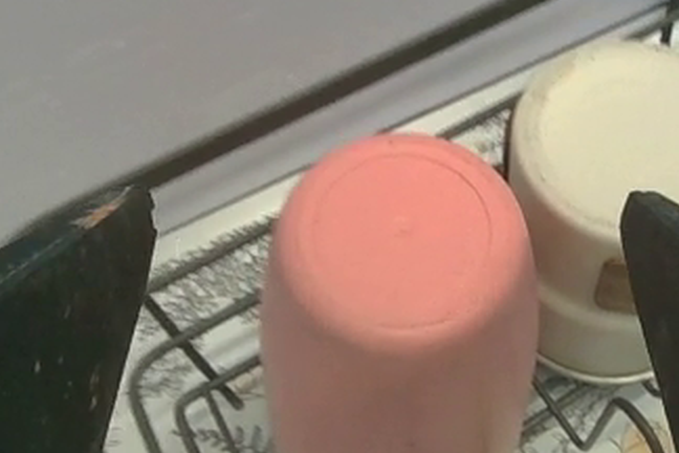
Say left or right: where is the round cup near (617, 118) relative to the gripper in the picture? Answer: right
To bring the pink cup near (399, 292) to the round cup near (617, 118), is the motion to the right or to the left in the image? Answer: right
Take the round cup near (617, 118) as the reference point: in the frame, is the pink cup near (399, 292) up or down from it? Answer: down
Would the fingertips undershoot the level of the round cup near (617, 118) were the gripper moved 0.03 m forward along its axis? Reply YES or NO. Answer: YES.
